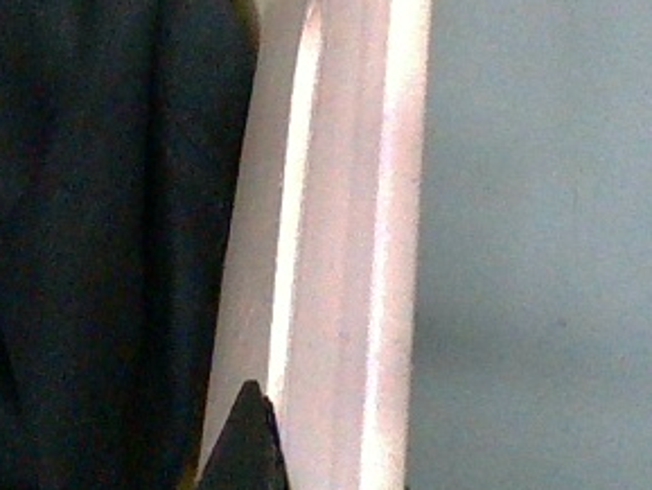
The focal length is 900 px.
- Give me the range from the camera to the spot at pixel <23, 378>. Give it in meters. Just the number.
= 0.186
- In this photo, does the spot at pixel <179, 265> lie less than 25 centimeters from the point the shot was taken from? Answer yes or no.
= yes
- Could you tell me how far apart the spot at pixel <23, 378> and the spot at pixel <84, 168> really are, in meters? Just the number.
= 0.047
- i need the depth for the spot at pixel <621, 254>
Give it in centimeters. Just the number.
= 36.5
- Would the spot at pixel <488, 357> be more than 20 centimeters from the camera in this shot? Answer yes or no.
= yes
